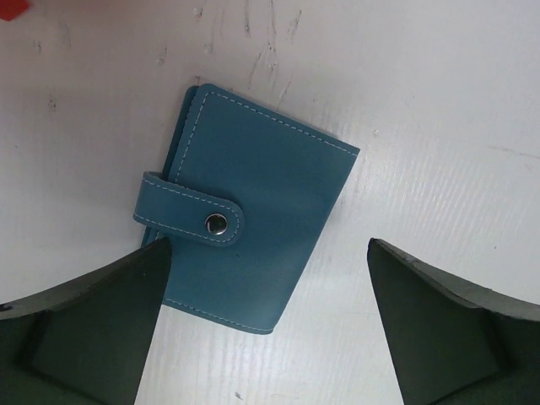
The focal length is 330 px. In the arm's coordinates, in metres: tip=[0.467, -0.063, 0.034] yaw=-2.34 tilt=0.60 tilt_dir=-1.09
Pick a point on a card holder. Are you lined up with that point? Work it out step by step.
Card holder: pixel (253, 228)
Where the gripper would land, going straight down: (266, 241)
Offset right in the image ≈ -0.007 m
Offset up in the image ≈ 0.007 m
Image right, in the arm's axes = (cos(yaw), sin(yaw)) = (cos(-2.34), sin(-2.34)) = (-0.696, -0.718)
Image up, in the arm's axes = (-sin(yaw), cos(yaw)) = (0.718, -0.696)
Move = offset right × image right + offset up × image up = -0.007 × (-0.696, -0.718) + 0.007 × (0.718, -0.696) = (0.010, 0.000) m
Goal = tip + move = (0.467, -0.063) + (0.010, 0.000) = (0.477, -0.063) m
Length of the move = √(0.010² + 0.000²) = 0.010 m
Lined up (within 0.02 m)? 0.010 < 0.02, so yes
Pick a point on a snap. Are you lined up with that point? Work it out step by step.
Snap: pixel (216, 224)
Where the gripper would land, going straight down: (266, 241)
Offset right in the image ≈ -0.024 m
Offset up in the image ≈ 0.012 m
Image right, in the arm's axes = (cos(yaw), sin(yaw)) = (cos(-2.34), sin(-2.34)) = (-0.696, -0.718)
Image up, in the arm's axes = (-sin(yaw), cos(yaw)) = (0.718, -0.696)
Move = offset right × image right + offset up × image up = -0.024 × (-0.696, -0.718) + 0.012 × (0.718, -0.696) = (0.025, 0.009) m
Goal = tip + move = (0.467, -0.063) + (0.025, 0.009) = (0.492, -0.054) m
Length of the move = √(0.025² + 0.009²) = 0.027 m
Lined up (within 0.02 m)? 0.027 ≥ 0.02, so no
